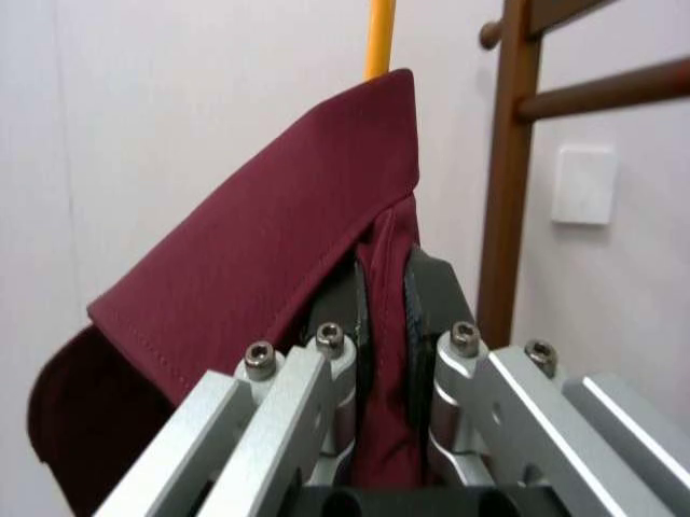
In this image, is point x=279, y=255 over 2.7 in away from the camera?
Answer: yes
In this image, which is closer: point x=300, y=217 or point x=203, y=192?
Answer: point x=300, y=217
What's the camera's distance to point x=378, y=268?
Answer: approximately 4.6 in
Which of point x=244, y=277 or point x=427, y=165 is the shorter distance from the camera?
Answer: point x=244, y=277
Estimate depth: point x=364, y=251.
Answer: approximately 4.8 in
